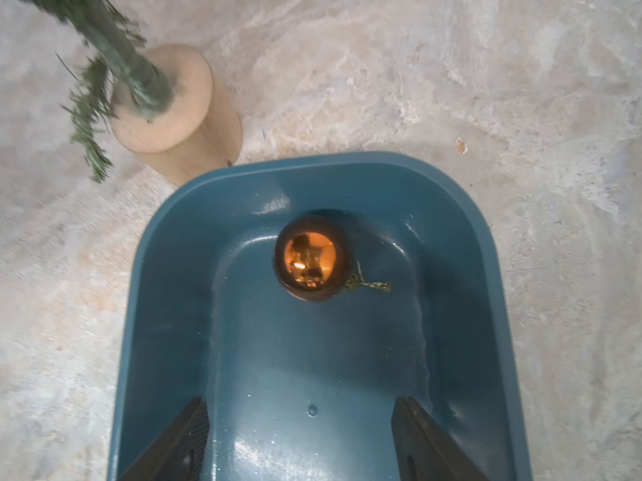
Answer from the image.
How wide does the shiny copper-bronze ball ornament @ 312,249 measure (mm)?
It measures about 47 mm.
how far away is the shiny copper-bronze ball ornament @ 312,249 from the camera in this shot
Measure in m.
0.157 m, roughly.
